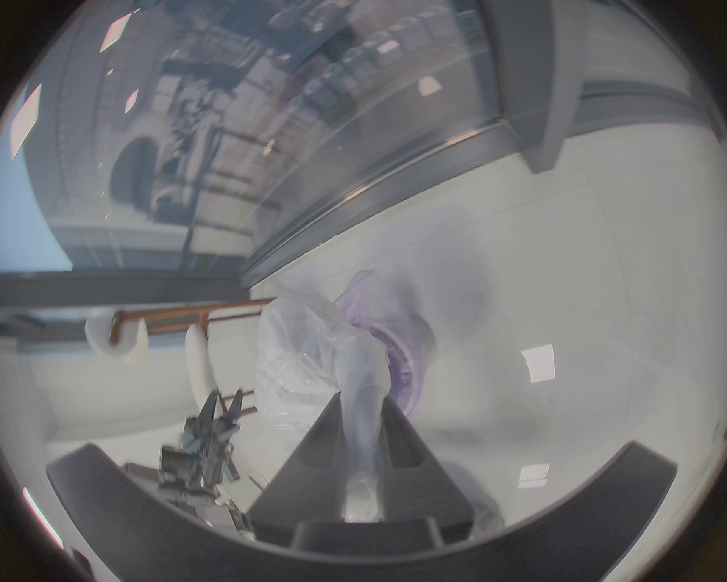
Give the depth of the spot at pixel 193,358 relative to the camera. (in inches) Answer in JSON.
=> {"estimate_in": 18.9}
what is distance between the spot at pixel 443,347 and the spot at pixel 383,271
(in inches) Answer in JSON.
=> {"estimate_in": 11.9}
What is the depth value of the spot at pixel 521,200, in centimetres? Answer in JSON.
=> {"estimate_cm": 39.7}
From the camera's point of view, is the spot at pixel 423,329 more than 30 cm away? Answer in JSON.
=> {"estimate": true}
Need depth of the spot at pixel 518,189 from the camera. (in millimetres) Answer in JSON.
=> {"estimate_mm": 398}
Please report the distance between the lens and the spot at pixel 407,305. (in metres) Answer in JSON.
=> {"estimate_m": 0.596}
